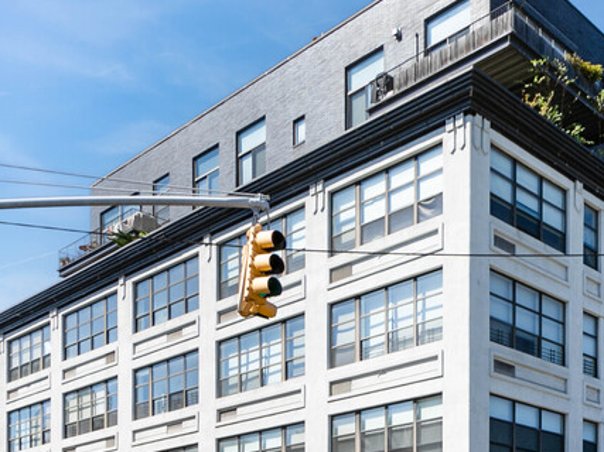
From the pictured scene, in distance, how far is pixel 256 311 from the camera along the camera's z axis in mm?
13065

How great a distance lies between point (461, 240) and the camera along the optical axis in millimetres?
30714

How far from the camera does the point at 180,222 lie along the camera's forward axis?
44.4 meters

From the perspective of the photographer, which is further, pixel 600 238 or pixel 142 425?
pixel 142 425

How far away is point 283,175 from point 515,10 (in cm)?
1013

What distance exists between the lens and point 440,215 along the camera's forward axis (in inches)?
1253

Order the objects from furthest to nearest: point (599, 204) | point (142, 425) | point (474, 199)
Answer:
point (142, 425) > point (599, 204) > point (474, 199)

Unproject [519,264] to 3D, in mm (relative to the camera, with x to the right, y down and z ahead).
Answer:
(6809, 1192, 32424)

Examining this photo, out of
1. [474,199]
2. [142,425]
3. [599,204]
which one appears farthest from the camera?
[142,425]

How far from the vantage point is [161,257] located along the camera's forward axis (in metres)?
46.0

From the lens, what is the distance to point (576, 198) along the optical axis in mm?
35741

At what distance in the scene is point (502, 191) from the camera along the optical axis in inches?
1283

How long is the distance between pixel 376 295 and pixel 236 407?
8.77m

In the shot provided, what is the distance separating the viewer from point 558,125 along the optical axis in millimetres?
35848

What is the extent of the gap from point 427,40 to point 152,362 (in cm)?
1819

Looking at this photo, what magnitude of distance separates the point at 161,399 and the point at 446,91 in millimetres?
20100

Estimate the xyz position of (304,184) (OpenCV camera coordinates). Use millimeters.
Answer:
(141, -1465, 37646)

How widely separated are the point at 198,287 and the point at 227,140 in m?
6.85

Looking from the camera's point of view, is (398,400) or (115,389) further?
(115,389)

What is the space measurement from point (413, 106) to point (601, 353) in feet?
37.4

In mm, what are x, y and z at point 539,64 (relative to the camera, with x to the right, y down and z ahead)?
(7750, -5304, 34093)

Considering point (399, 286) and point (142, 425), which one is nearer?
point (399, 286)

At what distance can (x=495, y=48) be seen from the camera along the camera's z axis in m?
33.8
